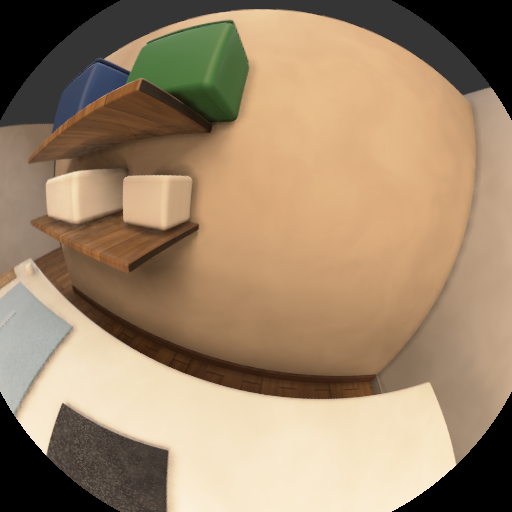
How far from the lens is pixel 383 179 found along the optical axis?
502 mm

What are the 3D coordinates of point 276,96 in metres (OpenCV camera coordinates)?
(0.075, -0.584, 0.448)

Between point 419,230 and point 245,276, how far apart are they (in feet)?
2.74

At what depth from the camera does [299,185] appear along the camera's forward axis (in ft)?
1.88

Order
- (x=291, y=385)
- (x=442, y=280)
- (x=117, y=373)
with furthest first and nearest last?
(x=291, y=385) > (x=442, y=280) > (x=117, y=373)

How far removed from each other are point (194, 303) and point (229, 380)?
61.8 cm

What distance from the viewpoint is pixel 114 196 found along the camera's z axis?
22.99 inches

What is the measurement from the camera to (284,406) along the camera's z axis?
31.5 cm

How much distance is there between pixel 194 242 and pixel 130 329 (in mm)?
1080

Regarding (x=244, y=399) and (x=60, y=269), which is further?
(x=60, y=269)

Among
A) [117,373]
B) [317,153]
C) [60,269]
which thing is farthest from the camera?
[60,269]

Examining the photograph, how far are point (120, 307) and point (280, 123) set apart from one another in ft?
5.02

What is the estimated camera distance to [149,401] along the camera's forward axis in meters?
0.25

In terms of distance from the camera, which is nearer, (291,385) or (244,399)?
(244,399)

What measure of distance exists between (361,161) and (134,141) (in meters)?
0.99

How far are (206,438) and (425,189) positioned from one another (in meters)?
1.11

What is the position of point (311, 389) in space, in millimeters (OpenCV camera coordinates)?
(395, 951, 946)

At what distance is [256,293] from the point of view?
2.524 ft

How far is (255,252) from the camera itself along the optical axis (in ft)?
2.28

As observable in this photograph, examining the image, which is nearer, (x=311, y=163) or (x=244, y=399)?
(x=244, y=399)

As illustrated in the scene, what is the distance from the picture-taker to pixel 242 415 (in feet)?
0.93

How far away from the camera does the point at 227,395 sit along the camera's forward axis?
1.076 feet

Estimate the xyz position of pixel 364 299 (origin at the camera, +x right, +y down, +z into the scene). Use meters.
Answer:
(0.518, 0.208, 0.706)
